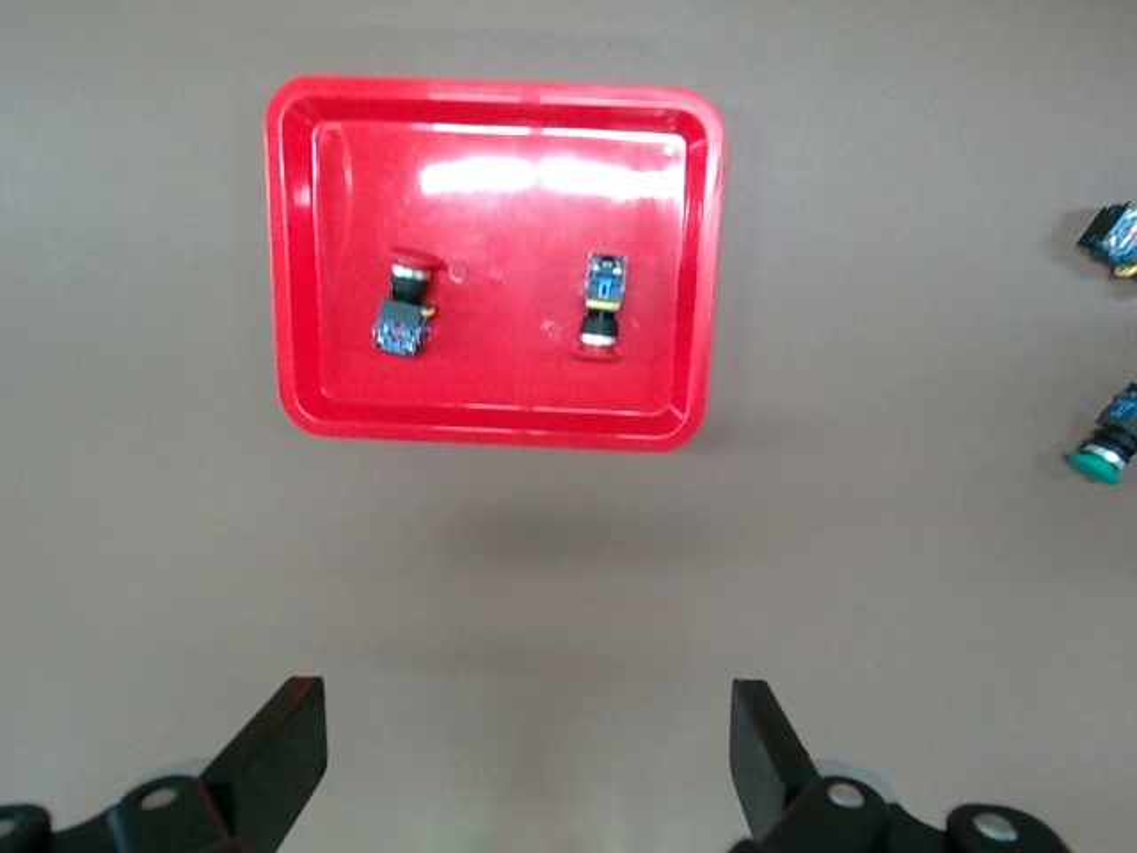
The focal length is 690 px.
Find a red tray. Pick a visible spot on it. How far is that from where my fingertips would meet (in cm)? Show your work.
Where the fingertips would meet: pixel (530, 694), depth ≈ 16.4 cm
Red tray: pixel (507, 182), depth ≈ 52.4 cm
Forward = object depth - fingertip depth = 52.4 - 16.4 = 36.0 cm
Right of the fingertips ≈ -4.1 cm
Down from the fingertips ≈ -25.4 cm
Straight-line distance = √(forward² + right² + down²) = √(36.0² + (-4.1)² + (-25.4)²) = 44.2 cm
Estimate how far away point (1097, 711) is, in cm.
61.1
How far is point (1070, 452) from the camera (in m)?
0.559
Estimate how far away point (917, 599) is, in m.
0.592
